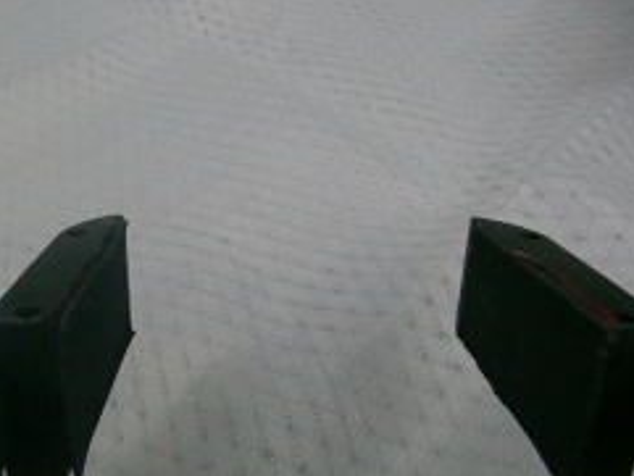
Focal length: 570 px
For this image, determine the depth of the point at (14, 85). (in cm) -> 19.0
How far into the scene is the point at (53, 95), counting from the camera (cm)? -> 18.7
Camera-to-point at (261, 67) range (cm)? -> 20.3
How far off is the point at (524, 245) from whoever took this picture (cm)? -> 9.2
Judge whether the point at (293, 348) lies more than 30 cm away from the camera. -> No.
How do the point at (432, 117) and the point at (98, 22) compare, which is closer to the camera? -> point at (432, 117)
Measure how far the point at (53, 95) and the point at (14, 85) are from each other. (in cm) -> 1.7
